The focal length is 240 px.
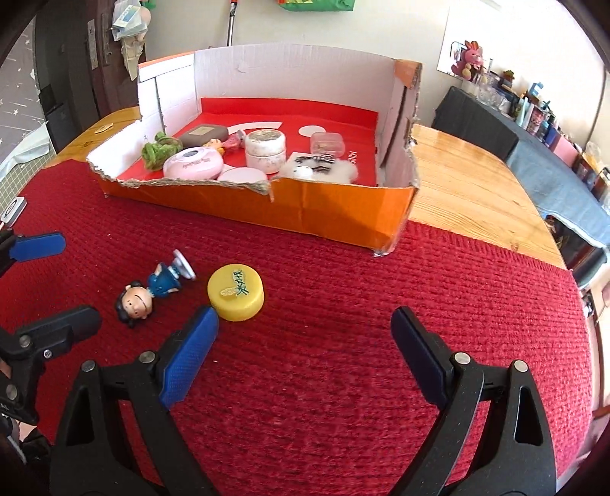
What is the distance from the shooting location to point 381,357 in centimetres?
10.7

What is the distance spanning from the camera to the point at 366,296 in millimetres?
130

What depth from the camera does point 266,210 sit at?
132mm

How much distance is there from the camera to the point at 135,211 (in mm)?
164

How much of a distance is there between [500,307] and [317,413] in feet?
0.480

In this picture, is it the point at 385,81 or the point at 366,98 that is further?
the point at 366,98

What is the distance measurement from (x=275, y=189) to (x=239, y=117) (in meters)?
0.242

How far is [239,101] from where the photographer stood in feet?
0.903

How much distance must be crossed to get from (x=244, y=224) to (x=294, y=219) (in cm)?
4.2

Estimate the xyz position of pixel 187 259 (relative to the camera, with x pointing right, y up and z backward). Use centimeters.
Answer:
(-7.5, -1.0, -13.8)

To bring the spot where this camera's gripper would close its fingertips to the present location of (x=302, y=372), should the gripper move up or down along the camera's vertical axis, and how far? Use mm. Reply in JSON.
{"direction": "down", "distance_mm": 25}

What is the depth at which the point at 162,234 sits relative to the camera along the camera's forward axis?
5.92 inches

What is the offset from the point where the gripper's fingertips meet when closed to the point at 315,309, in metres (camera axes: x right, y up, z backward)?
(0.006, 0.001, 0.006)

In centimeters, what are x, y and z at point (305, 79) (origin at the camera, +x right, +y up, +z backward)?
(0.2, 20.7, -24.6)

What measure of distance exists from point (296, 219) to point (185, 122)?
26.6cm

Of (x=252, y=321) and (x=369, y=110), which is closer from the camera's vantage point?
(x=252, y=321)

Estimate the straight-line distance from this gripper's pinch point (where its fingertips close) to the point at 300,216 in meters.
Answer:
0.052

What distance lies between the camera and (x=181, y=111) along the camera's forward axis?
0.257 m

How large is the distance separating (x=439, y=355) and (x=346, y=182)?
12.6cm

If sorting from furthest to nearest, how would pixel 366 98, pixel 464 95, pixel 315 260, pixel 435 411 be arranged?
pixel 464 95 > pixel 366 98 > pixel 315 260 > pixel 435 411

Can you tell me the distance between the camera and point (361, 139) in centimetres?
25.2

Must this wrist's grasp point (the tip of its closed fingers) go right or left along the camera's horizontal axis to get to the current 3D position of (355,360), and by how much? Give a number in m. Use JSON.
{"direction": "right", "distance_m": 0.025}

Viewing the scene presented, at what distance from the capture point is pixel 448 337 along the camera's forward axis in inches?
4.43

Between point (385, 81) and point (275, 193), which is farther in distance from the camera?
point (385, 81)

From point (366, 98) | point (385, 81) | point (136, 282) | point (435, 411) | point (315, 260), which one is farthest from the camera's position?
point (366, 98)

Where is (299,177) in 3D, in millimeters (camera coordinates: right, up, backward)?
(-3, 45, -155)

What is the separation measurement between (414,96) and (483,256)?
13.8 cm
